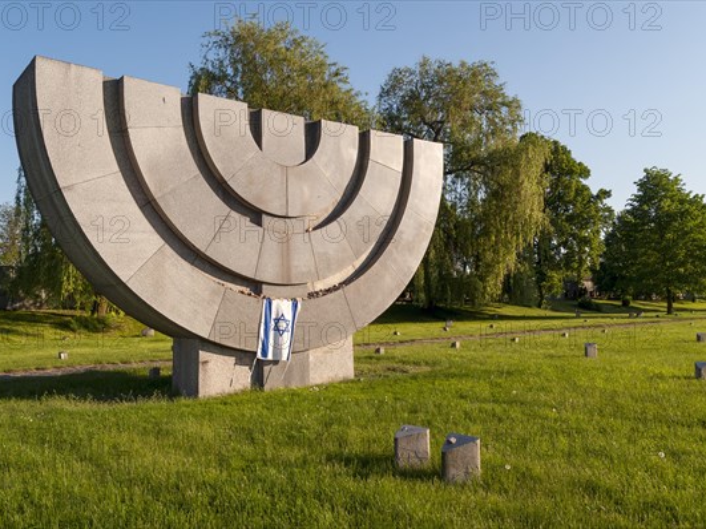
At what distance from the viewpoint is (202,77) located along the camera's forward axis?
2499 cm

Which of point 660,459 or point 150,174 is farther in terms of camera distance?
point 150,174

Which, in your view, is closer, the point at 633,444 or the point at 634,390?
the point at 633,444

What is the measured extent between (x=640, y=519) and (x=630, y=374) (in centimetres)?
643

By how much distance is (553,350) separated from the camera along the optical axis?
46.6 ft

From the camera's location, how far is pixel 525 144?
90.0 ft

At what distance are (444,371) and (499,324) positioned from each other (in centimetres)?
1607

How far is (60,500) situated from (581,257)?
40.5 metres

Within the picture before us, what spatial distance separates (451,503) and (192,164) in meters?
5.85

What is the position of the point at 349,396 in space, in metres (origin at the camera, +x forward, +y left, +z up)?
(8.04, 0.05, -1.78)

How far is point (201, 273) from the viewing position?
8.21 metres

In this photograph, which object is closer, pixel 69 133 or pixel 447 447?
pixel 447 447

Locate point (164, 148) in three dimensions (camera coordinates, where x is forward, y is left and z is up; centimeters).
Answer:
(793, 252, 155)

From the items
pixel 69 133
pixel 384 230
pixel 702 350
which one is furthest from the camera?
pixel 702 350

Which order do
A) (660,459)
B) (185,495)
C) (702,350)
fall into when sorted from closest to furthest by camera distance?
1. (185,495)
2. (660,459)
3. (702,350)

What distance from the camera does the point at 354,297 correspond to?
980 centimetres

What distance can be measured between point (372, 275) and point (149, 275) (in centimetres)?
383

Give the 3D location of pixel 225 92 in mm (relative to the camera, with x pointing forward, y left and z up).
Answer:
(25563, 5483, 7395)

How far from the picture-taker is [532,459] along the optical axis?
5.03 m

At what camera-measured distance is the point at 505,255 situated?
27386 millimetres

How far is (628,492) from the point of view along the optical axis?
4.21 m

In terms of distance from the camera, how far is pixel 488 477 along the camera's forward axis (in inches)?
179

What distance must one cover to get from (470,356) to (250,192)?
6.24 meters
